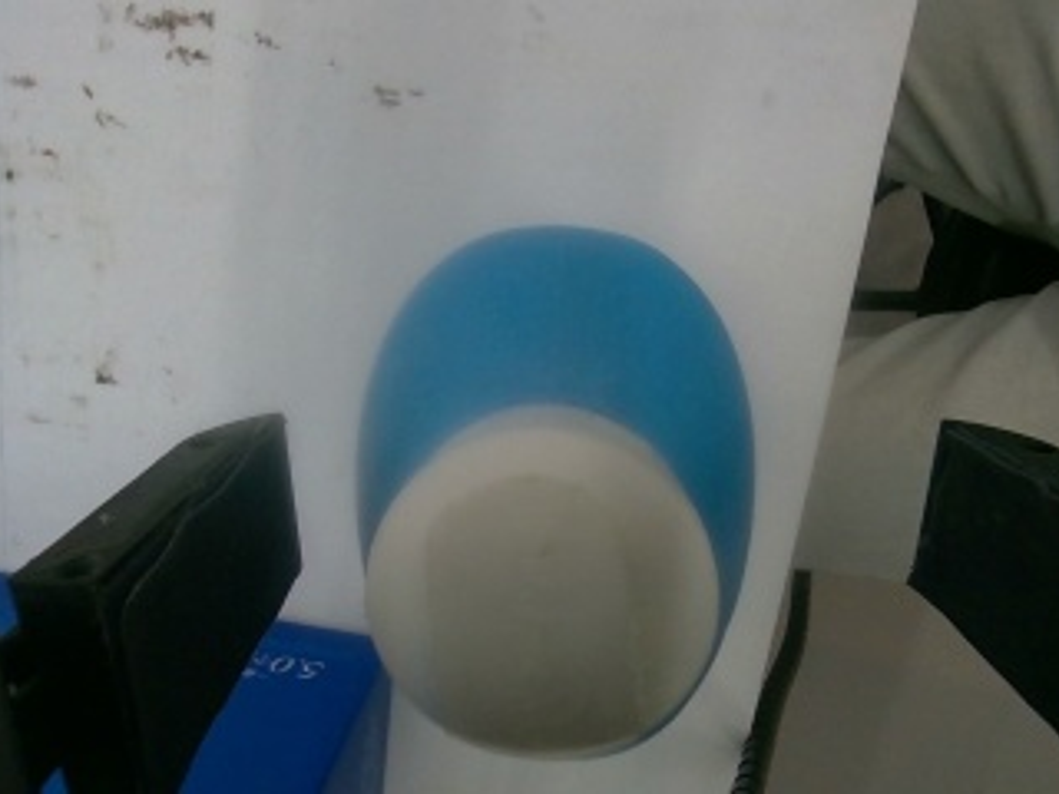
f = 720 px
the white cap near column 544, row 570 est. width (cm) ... 3
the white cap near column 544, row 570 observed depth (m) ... 0.06
